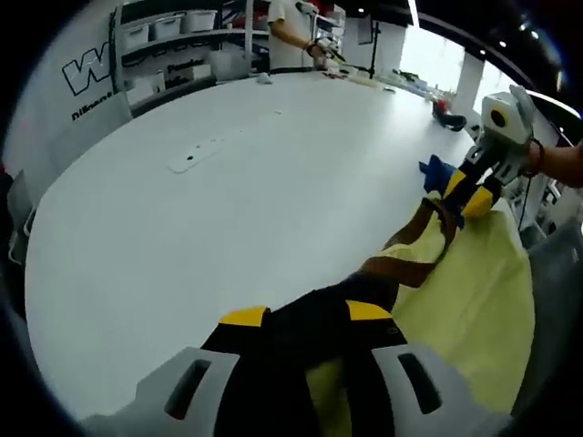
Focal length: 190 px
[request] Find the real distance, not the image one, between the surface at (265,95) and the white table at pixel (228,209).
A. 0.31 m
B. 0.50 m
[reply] B. 0.50 m
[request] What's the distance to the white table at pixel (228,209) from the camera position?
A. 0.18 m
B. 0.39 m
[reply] A. 0.18 m
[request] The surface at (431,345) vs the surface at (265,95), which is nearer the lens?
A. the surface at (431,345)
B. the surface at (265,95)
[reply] A. the surface at (431,345)
